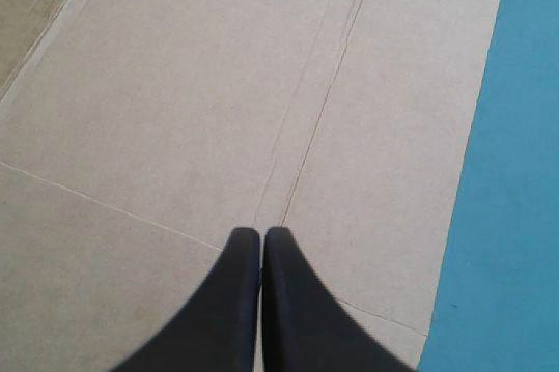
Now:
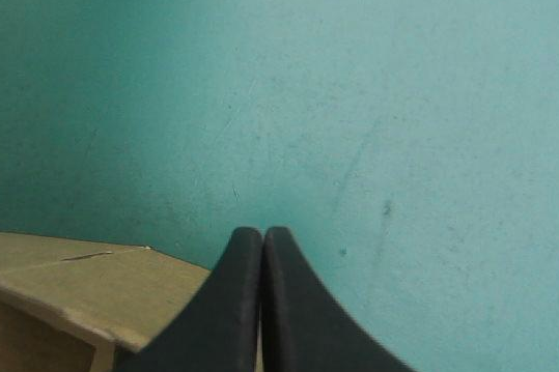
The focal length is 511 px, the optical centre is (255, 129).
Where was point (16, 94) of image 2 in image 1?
out of view
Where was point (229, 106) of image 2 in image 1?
out of view
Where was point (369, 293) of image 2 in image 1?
[389, 33]
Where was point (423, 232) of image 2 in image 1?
[438, 4]
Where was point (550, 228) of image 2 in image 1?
[534, 25]
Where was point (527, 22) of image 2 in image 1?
out of view
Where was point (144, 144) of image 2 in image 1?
out of view
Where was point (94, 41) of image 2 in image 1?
out of view
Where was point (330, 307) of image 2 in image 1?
on the gripper
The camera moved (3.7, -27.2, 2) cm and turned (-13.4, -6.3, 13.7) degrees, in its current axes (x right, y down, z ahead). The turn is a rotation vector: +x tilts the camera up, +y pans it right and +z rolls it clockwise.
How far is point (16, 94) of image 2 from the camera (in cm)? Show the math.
In image 1: out of view, so can't triangulate
Estimated depth: about 33.6 cm
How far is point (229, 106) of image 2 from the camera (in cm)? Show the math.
In image 1: out of view, so can't triangulate
Estimated depth: about 32.8 cm
